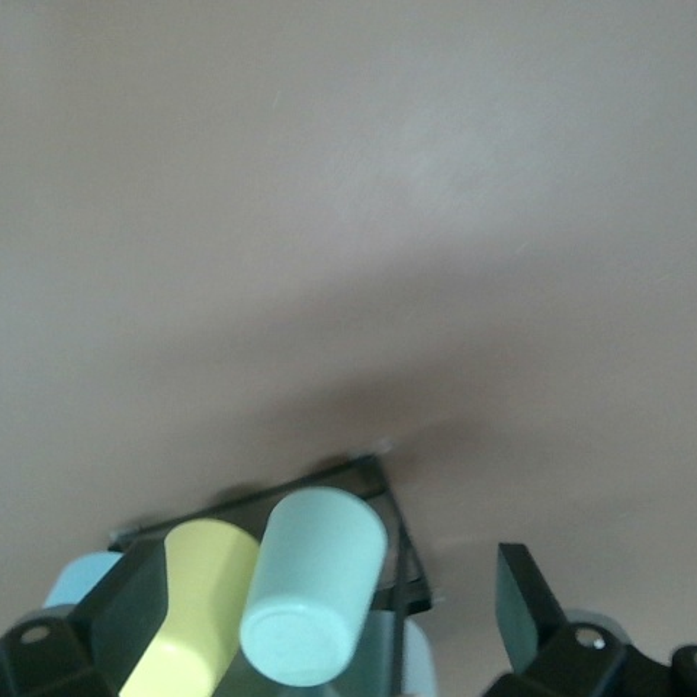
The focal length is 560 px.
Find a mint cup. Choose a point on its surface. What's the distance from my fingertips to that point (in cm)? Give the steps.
Where the fingertips would meet: pixel (336, 555), depth ~ 16.4 cm
Mint cup: pixel (318, 583), depth ~ 26.3 cm
Forward = object depth - fingertip depth = 26.3 - 16.4 = 9.9 cm
Right of the fingertips ~ -1.5 cm
Down from the fingertips ~ 4.9 cm
Straight-line distance = sqrt(forward**2 + right**2 + down**2) = sqrt(9.9**2 + (-1.5)**2 + 4.9**2) = 11.1 cm
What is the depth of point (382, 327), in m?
0.398
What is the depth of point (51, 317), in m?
0.411
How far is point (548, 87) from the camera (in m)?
0.358
